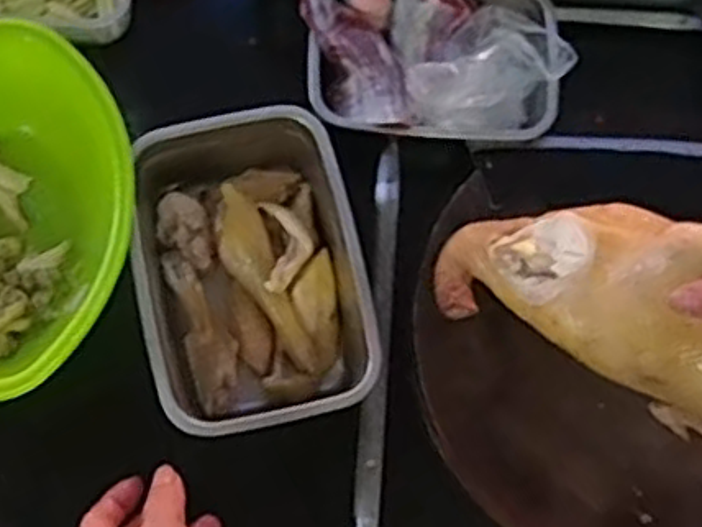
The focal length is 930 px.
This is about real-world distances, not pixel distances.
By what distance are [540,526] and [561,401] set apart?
0.085 m

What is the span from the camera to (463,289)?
65.1cm

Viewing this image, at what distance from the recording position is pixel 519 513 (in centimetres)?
65.7

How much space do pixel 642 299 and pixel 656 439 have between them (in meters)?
0.126

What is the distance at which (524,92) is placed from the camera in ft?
2.376

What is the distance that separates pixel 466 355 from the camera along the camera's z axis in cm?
66.5

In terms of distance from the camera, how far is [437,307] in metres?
0.664

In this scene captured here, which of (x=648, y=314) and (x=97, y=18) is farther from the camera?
(x=97, y=18)

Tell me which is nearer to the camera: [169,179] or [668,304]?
[668,304]

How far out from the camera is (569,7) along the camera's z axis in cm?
74.4

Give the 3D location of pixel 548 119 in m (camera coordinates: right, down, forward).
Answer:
(0.146, -0.108, 0.706)

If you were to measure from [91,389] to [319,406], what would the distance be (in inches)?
13.88

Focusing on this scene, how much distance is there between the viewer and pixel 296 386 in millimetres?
662

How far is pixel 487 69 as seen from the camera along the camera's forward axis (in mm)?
667

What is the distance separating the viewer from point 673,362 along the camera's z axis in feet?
1.966

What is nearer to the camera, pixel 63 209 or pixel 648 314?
pixel 648 314

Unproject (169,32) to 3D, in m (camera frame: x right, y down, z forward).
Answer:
(-0.189, -0.241, 0.947)

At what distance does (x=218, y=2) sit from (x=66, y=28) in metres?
0.262

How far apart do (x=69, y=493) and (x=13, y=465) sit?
0.059 meters

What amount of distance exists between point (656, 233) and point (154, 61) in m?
0.572

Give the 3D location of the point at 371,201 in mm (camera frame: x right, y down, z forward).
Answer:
(15, -48, 712)
